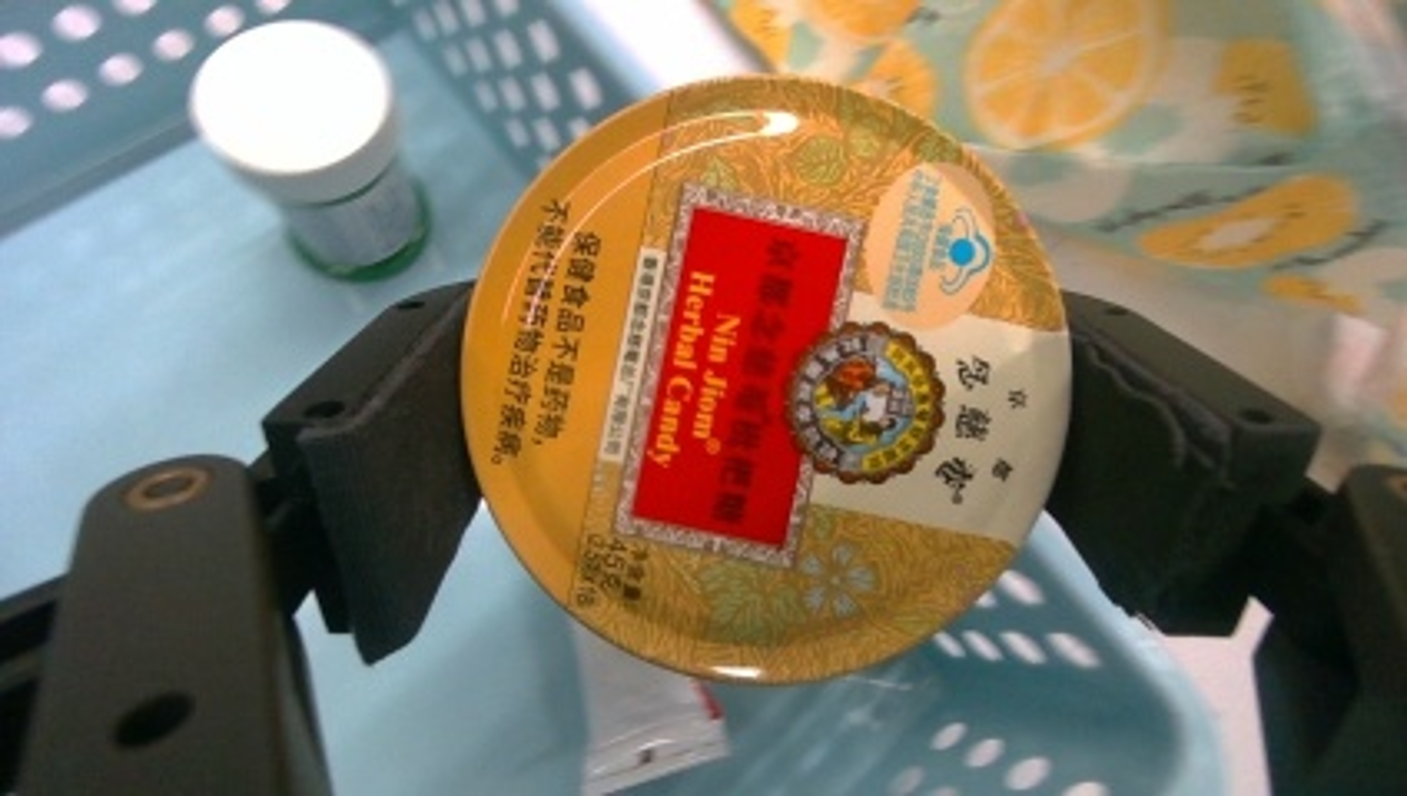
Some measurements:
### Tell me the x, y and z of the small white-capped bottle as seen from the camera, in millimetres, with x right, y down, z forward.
(-91, -68, 158)

